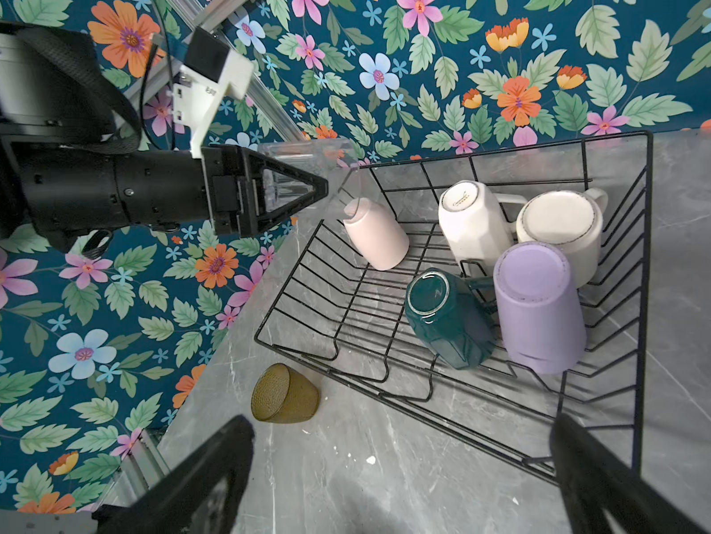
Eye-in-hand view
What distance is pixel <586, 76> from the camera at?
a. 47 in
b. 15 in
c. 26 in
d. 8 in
b
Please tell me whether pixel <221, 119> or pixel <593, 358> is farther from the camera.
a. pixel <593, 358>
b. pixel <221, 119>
b
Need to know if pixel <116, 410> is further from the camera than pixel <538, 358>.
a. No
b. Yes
b
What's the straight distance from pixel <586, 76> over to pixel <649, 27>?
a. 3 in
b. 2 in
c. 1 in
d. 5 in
a
